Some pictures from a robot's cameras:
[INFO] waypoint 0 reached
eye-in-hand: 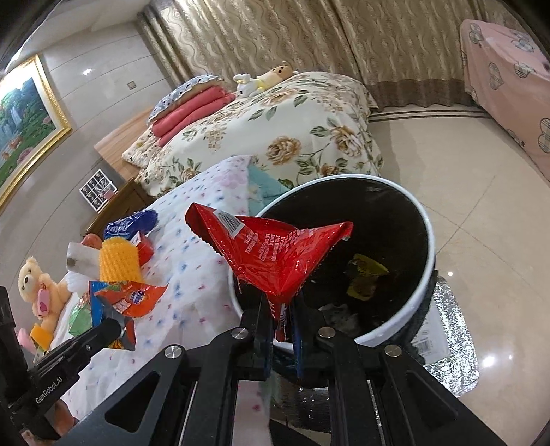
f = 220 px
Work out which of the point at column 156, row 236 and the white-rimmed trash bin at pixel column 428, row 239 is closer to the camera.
the white-rimmed trash bin at pixel column 428, row 239

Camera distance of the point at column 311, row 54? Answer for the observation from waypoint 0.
141.3cm

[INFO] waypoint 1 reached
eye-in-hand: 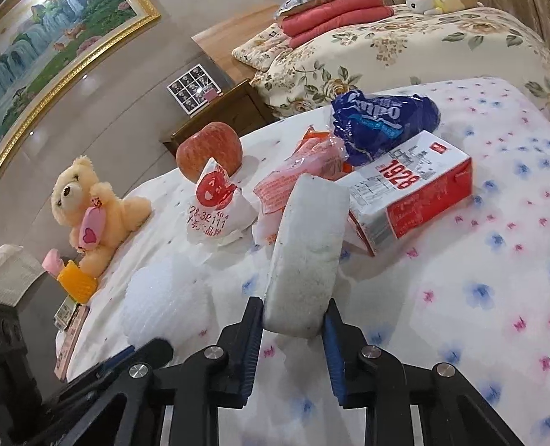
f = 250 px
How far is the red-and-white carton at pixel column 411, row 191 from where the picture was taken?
12.4cm

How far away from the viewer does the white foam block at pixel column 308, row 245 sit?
11.4cm

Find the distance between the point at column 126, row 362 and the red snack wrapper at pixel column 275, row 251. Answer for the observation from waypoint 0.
21.8cm

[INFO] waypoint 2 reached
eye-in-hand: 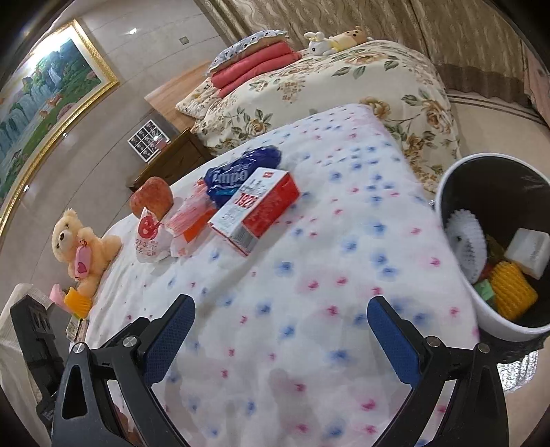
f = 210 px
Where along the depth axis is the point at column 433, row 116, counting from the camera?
48.9cm

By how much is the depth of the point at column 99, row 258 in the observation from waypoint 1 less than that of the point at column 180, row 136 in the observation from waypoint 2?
76.8cm

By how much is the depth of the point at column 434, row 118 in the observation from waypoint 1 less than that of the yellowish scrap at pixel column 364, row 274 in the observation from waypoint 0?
14.0cm

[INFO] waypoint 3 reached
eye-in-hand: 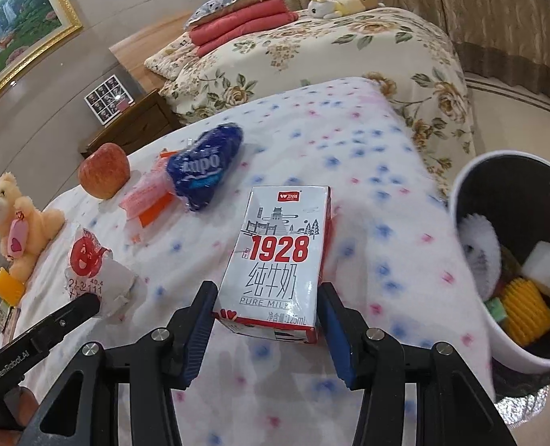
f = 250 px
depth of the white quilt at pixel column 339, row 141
20.9cm

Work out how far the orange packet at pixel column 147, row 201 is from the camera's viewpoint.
21.6cm

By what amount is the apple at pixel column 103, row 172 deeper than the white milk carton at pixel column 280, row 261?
17.9cm

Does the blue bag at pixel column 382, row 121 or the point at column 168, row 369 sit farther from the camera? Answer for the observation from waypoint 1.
the blue bag at pixel column 382, row 121

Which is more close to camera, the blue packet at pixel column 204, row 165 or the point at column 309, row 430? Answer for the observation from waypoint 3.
the point at column 309, row 430

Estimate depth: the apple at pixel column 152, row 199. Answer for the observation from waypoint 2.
32.9cm

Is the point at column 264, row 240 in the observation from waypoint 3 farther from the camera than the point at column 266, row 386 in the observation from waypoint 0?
no

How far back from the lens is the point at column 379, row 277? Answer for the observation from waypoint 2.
12.6cm

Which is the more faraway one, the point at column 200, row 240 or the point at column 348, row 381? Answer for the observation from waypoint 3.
the point at column 200, row 240

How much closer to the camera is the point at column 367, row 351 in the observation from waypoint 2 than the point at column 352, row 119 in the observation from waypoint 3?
12.3cm

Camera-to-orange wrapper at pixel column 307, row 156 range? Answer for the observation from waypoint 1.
19.1cm

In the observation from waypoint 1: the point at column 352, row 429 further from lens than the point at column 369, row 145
no

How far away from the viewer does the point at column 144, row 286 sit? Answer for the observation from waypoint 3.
18.2cm

